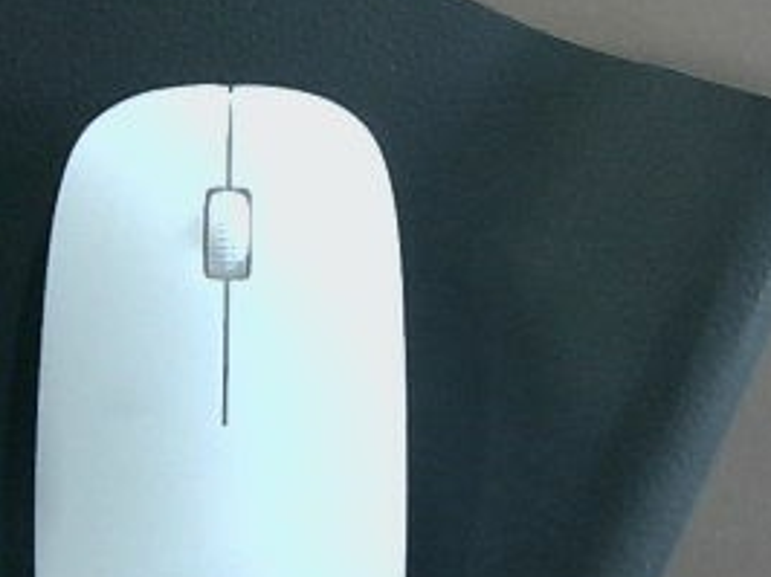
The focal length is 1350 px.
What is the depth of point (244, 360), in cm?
21.5
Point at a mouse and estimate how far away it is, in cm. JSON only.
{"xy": [224, 363], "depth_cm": 21.5}
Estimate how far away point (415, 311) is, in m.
0.240
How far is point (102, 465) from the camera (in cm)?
21.2
